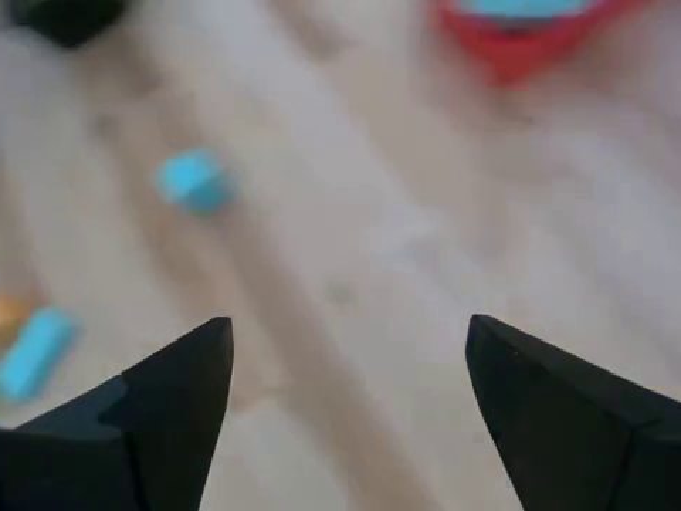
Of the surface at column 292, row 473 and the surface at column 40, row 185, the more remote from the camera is the surface at column 40, row 185.
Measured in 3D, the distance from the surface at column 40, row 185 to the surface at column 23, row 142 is 2.1 in.
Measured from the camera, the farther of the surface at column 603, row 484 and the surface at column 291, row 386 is the surface at column 291, row 386.
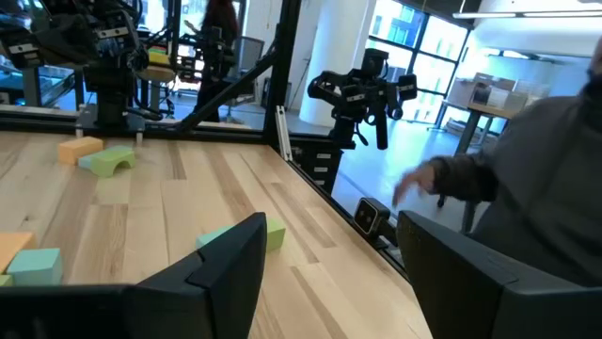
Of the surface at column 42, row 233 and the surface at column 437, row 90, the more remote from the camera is the surface at column 437, row 90.
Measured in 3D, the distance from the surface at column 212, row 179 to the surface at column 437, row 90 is 189.1 in.
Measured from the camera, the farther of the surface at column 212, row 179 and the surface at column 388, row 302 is the surface at column 212, row 179.
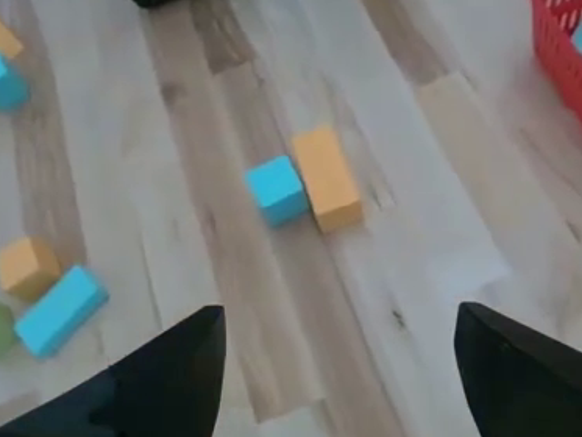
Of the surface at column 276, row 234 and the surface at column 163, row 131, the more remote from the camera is the surface at column 163, row 131.
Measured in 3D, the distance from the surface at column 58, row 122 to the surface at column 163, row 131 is 3.9 in.
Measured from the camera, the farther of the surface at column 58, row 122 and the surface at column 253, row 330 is the surface at column 58, row 122.
